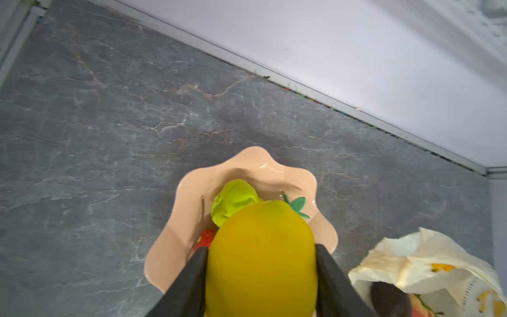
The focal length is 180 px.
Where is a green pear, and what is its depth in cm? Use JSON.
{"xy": [233, 200], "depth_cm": 22.4}
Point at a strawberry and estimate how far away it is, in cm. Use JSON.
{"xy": [204, 237], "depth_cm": 23.5}
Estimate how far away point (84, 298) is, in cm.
22.6
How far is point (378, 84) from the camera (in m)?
0.350
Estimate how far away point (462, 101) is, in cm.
34.3
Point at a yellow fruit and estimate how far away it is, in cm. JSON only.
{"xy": [260, 258], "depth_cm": 7.2}
